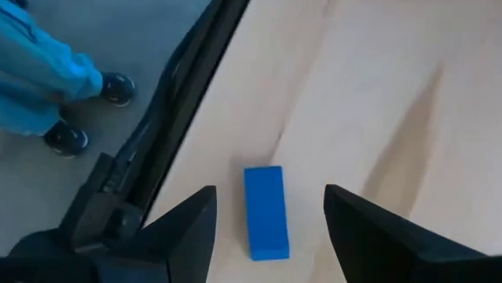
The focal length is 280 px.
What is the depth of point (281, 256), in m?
0.15
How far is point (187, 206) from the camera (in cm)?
8.3
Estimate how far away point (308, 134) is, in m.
0.16
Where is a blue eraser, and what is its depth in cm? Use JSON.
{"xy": [267, 212], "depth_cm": 15.2}
